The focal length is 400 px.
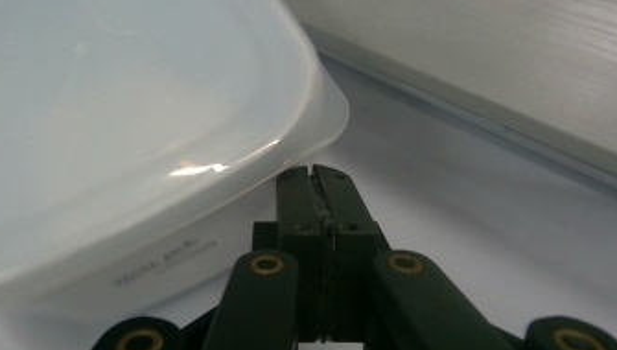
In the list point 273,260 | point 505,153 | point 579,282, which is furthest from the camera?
point 505,153

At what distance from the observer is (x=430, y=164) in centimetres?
15.3

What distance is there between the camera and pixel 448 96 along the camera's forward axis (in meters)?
0.155

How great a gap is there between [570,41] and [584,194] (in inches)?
2.27

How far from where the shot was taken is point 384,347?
71 millimetres

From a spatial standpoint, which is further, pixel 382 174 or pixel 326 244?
pixel 382 174

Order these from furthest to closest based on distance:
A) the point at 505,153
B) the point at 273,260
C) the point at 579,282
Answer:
the point at 505,153 → the point at 579,282 → the point at 273,260

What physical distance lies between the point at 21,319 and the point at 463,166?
0.569 feet

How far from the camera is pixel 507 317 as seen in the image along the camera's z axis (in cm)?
12.6

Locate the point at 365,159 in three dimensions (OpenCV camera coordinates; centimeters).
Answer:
(2.2, -0.6, 15.7)

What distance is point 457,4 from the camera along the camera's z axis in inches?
6.69

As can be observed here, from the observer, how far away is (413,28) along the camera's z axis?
0.166m

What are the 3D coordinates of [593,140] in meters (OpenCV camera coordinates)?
(0.091, -0.011, 0.136)

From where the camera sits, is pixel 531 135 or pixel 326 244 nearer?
pixel 326 244

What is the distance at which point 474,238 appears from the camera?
138 millimetres

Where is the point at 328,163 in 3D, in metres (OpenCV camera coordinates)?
(0.007, -0.005, 0.156)

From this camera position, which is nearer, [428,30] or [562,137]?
[562,137]

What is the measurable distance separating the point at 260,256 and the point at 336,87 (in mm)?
113

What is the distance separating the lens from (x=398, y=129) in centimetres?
16.1

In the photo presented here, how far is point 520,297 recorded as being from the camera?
0.129 metres

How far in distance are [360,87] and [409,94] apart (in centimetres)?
2.1
